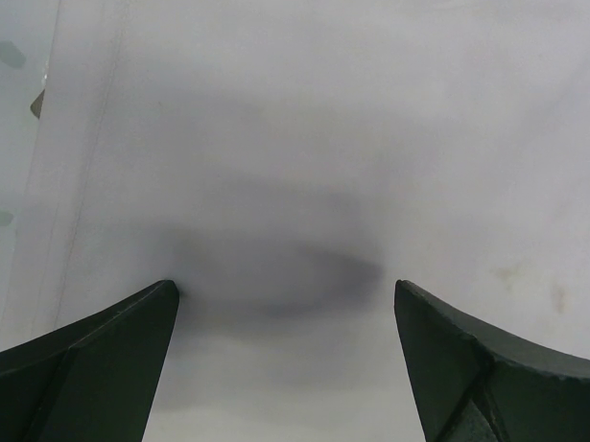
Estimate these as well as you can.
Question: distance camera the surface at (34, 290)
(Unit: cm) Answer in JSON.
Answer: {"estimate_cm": 14.4}

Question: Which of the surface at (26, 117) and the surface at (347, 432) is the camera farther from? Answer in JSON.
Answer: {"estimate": "surface at (347, 432)"}

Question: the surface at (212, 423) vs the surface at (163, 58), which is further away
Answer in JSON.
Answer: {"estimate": "surface at (212, 423)"}

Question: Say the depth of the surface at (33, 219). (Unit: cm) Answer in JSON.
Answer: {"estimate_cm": 13.8}

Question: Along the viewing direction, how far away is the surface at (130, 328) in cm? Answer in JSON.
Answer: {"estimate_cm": 10.8}

